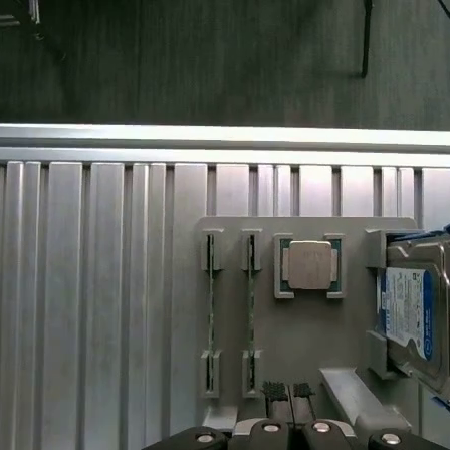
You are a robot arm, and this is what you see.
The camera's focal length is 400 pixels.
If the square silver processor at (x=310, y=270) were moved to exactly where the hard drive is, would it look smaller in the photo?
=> No
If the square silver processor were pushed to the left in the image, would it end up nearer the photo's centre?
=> Yes
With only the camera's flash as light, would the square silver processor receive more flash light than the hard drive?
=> No
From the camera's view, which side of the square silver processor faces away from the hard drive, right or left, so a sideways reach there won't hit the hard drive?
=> Left
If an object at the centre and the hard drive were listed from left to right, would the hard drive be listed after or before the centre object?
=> After
